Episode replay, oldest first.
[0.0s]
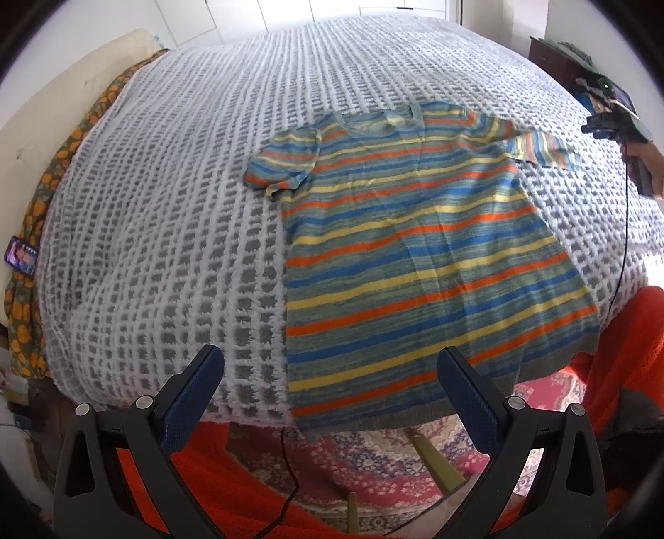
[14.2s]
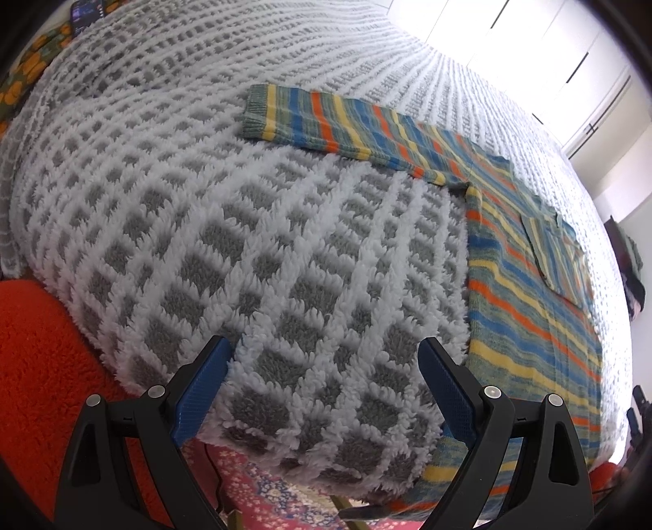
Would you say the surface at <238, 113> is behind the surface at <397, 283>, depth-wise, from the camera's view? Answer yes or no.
Yes
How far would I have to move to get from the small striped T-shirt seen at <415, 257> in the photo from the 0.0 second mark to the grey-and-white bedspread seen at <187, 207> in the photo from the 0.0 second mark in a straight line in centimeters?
37.3 cm
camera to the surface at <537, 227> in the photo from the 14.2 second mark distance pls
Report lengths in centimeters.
26.6 cm
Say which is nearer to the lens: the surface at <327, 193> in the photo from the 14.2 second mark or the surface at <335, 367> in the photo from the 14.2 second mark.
The surface at <335, 367> in the photo from the 14.2 second mark
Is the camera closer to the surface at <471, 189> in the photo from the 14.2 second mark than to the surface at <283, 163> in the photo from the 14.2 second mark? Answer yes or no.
No
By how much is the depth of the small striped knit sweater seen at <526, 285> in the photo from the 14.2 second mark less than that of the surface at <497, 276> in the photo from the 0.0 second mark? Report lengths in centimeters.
4.9 cm
